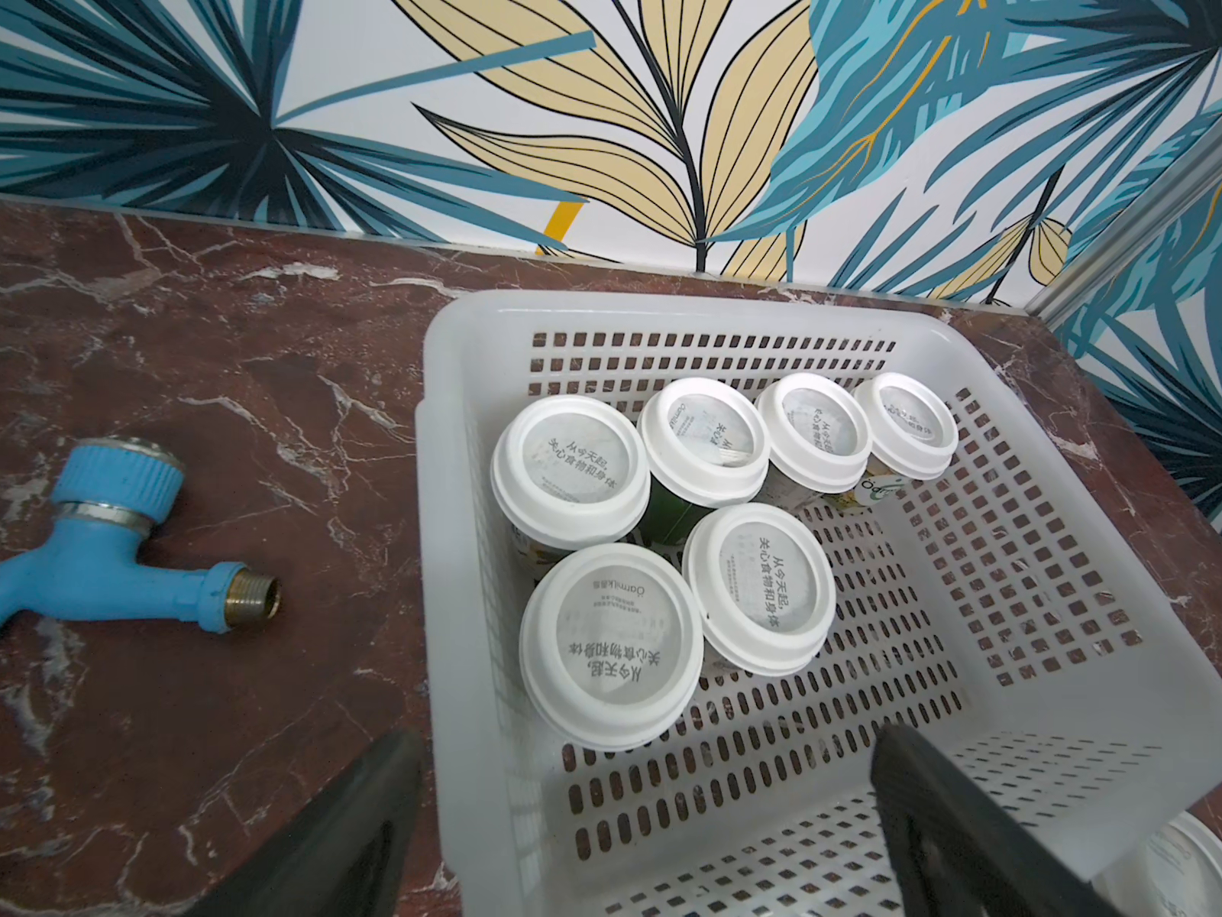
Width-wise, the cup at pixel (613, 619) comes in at 7 cm.
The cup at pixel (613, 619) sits 20 cm from the camera.
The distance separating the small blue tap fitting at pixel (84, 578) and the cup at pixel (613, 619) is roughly 21 cm.
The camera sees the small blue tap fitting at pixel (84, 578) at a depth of 20 cm.
